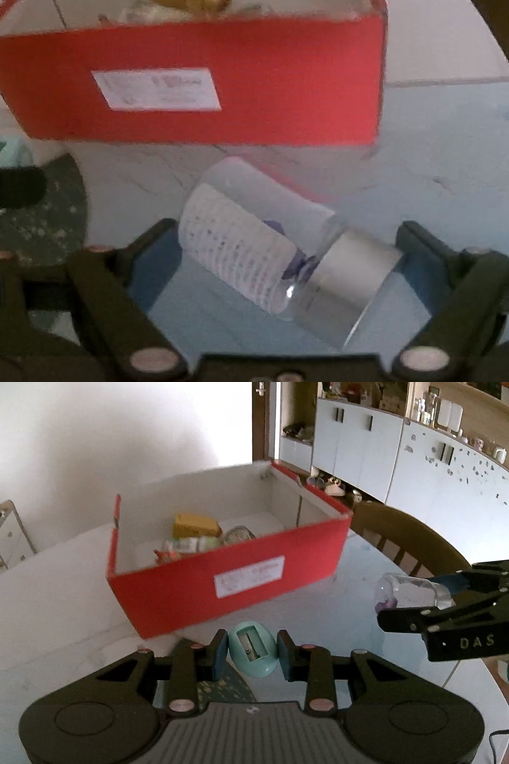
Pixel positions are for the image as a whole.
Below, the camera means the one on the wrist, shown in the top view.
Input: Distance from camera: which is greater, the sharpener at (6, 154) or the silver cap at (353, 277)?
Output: sharpener
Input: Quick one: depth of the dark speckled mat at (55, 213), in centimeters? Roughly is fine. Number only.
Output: 28
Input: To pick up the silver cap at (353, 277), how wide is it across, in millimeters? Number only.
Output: 16
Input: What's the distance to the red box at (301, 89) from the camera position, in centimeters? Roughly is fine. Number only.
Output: 26
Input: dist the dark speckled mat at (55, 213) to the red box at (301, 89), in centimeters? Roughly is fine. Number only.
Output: 19
